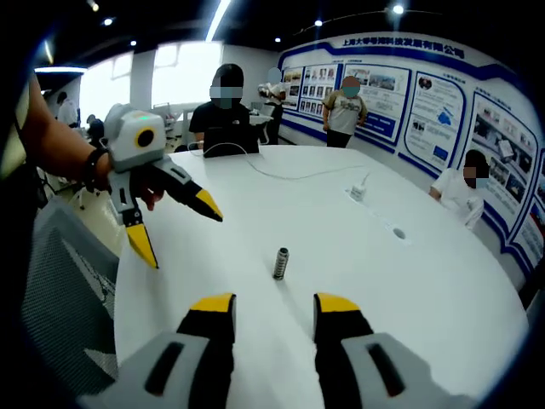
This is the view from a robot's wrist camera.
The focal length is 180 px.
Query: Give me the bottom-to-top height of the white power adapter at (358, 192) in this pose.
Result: 1.7 in
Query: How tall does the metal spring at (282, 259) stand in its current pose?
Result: 2.3 in
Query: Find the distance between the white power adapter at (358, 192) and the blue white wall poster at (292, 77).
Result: 163.7 in
